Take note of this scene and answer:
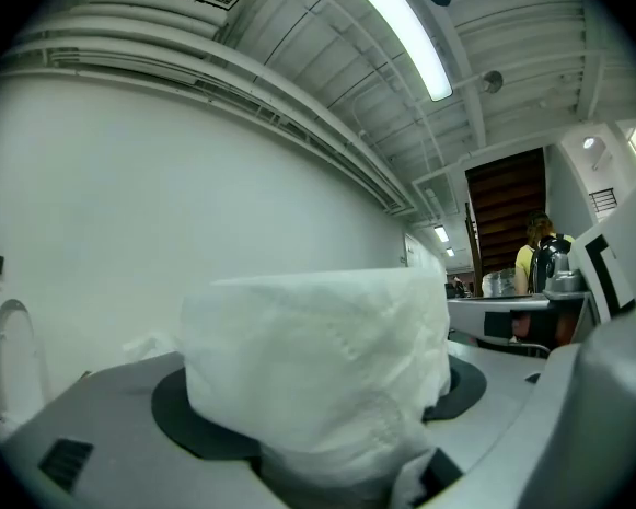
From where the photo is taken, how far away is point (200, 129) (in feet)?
2.705

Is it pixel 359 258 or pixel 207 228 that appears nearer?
pixel 207 228

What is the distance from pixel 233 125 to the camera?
98.6cm

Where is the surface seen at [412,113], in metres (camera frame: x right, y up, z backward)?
(0.891, 1.391, -1.181)

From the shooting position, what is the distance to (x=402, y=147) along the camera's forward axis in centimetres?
163.2

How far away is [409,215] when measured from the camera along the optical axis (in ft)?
10.333

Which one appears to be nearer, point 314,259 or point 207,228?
point 207,228

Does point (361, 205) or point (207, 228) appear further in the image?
point (361, 205)

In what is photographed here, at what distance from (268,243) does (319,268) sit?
0.501 m

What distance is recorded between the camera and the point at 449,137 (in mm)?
1353

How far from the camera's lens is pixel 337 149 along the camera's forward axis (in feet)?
4.426

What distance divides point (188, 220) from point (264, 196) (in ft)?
1.739

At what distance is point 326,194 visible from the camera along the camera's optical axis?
1.623 m

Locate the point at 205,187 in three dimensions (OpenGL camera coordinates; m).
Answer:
(-0.673, 0.399, -0.854)

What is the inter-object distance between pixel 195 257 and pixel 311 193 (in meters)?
1.080

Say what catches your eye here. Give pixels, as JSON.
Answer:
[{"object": "white paper", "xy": [316, 363]}]

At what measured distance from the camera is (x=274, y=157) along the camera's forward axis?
1.225 metres

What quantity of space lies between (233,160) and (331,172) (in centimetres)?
106.2
